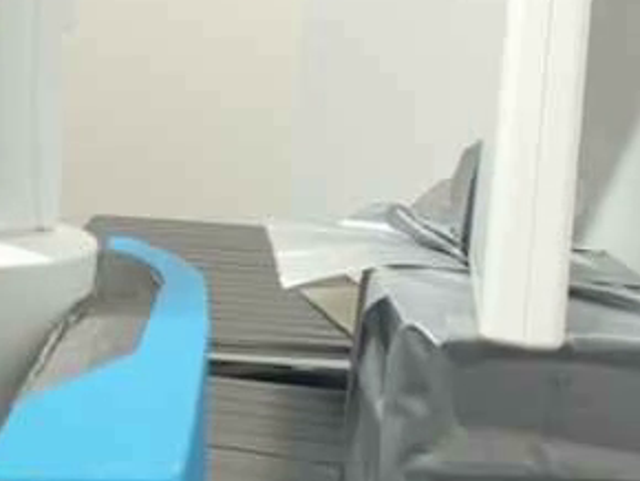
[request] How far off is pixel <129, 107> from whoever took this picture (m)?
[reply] 1.067
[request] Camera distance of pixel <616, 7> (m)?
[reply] 0.341
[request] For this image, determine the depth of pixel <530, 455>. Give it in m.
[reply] 0.266
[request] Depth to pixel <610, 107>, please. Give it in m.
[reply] 0.347
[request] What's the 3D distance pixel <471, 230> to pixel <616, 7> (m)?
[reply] 0.106
